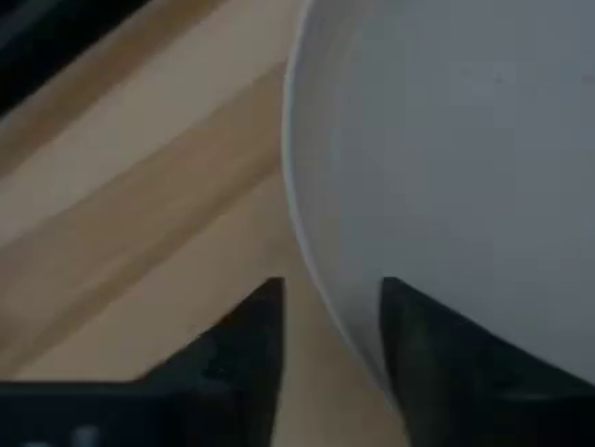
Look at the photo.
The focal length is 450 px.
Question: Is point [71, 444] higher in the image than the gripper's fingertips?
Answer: no

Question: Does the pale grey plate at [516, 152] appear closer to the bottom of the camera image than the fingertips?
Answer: no

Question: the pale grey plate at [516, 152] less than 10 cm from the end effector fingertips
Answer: yes

